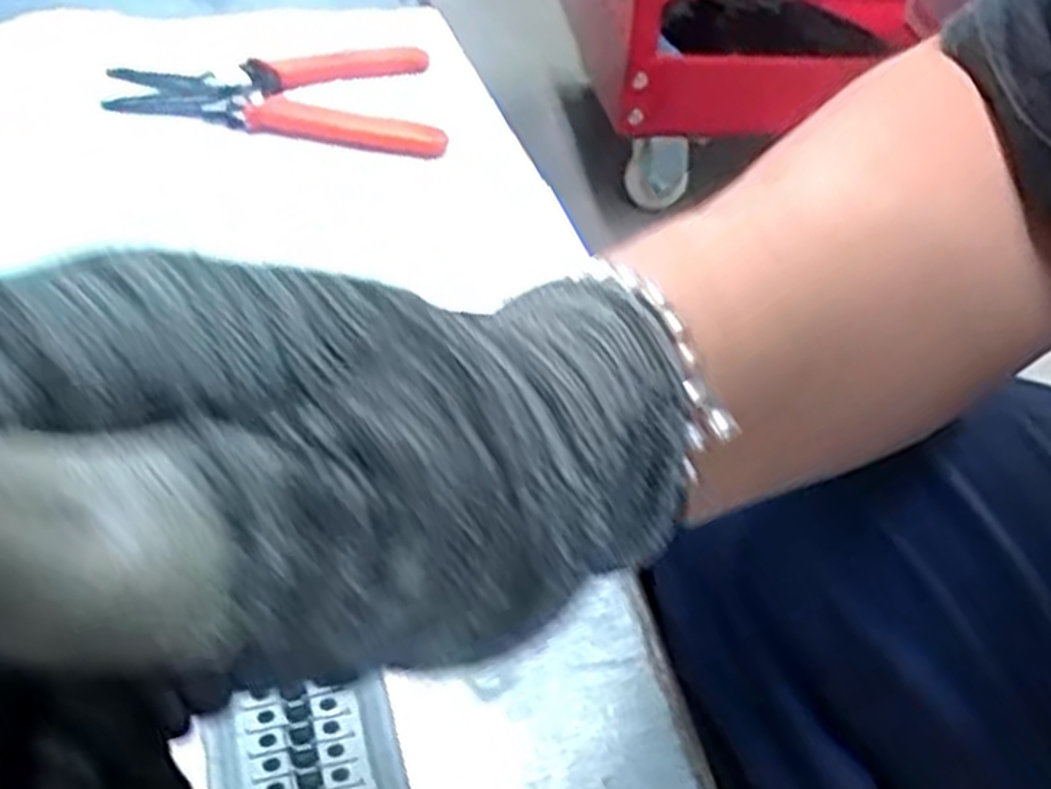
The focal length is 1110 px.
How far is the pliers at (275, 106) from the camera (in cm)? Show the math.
Edge pixels: (104, 101), (446, 148)
Real span across the view ~ 16.1 cm
Apparent span = sqrt((446 - 104)**2 + (148 - 101)**2) = 345 px
Depth = focal length * real span / apparent span = 1110 * 16.1 / 345 = 51.8 cm
